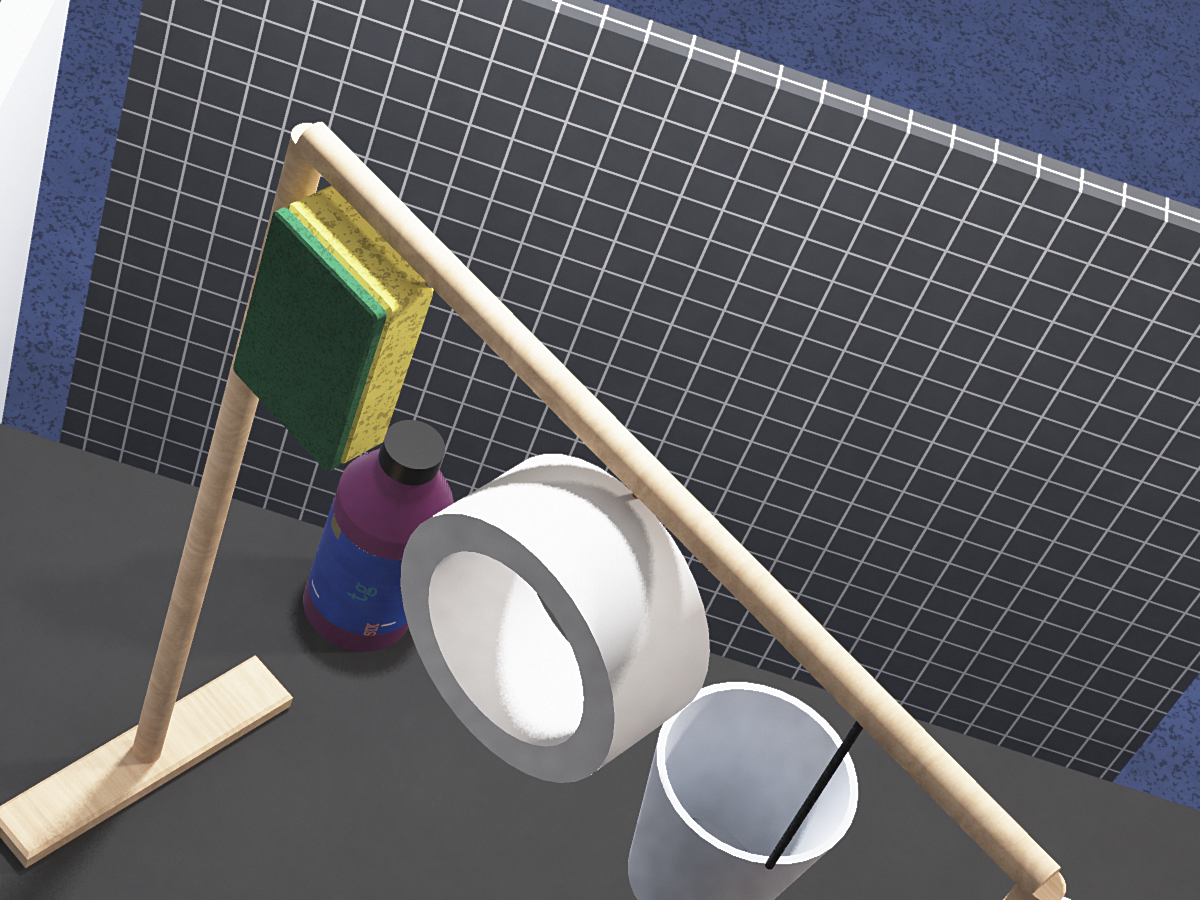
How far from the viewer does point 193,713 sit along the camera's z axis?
1286mm

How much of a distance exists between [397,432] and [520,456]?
0.478m

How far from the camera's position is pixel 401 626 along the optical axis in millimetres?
1348

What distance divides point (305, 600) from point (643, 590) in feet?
1.631

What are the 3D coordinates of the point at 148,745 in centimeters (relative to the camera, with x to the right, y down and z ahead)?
(-21.4, 14.0, 124.9)

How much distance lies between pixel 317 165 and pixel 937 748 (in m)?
0.303

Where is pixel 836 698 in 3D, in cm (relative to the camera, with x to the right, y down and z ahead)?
(7.7, 8.1, 86.1)

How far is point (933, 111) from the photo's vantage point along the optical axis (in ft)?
10.071

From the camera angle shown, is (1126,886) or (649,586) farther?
(1126,886)

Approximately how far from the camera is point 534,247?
159.9cm

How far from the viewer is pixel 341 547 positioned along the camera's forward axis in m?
1.298

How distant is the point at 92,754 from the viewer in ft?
4.124

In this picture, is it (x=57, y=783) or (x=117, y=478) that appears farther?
(x=117, y=478)

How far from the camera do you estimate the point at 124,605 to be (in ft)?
4.359

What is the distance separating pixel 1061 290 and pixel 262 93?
0.483 m

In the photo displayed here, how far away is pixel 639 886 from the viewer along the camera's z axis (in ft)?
3.280

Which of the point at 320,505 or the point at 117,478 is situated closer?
the point at 117,478
